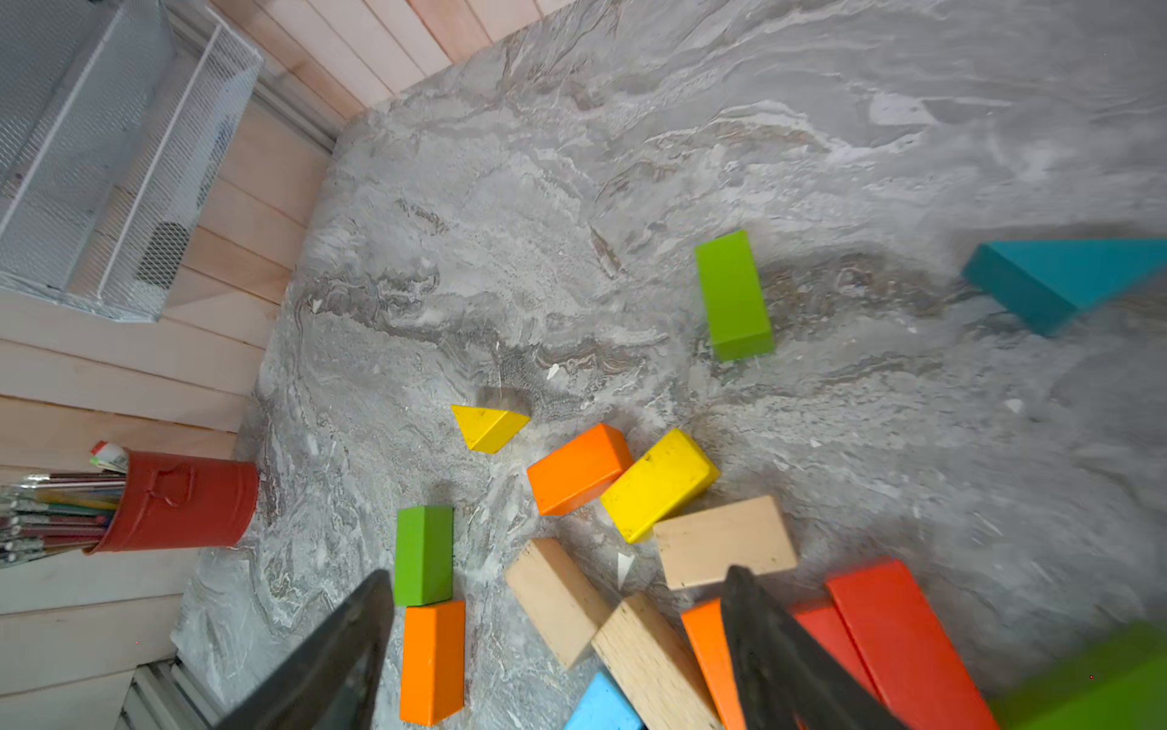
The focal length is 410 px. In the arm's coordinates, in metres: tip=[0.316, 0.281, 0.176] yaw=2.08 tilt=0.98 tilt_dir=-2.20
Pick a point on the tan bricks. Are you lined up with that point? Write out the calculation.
Tan bricks: at (554, 600)
Where the gripper would land if it went straight down: (704, 566)
Error right in the image ≈ -0.085 m
Error up in the image ≈ -0.019 m
Image right, in the arm's axes = (cos(yaw), sin(yaw)) = (cos(2.08), sin(2.08)) = (-0.487, 0.873)
Image up, in the arm's axes = (-sin(yaw), cos(yaw)) = (-0.873, -0.487)
Move = error right × image right + error up × image up = -0.085 × (-0.487, 0.873) + (-0.019) × (-0.873, -0.487) = (0.058, -0.065) m
New position = tip + move = (0.316, 0.281) + (0.058, -0.065) = (0.374, 0.216) m
Distance to move = √(0.058² + (-0.065)²) = 0.087 m
Lined up (within 0.02 m)? 0.087 ≥ 0.02, so no
